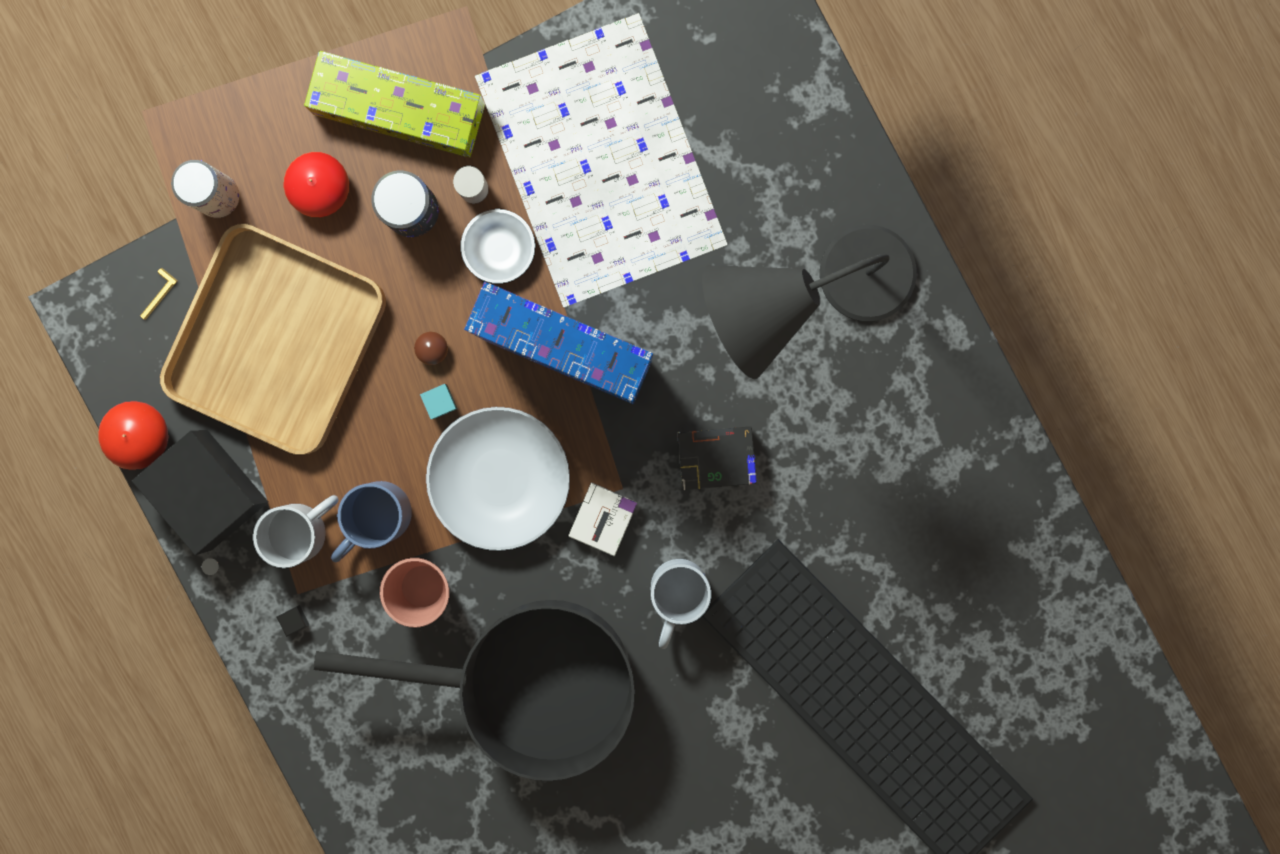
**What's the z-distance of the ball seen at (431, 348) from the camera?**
7.9ft.

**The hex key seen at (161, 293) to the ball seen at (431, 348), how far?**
1.1ft.

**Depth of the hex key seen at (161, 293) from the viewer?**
8.1ft.

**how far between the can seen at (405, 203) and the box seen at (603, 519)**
1.4ft.

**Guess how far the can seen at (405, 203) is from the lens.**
7.7ft.

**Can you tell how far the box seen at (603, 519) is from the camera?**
8.0ft.

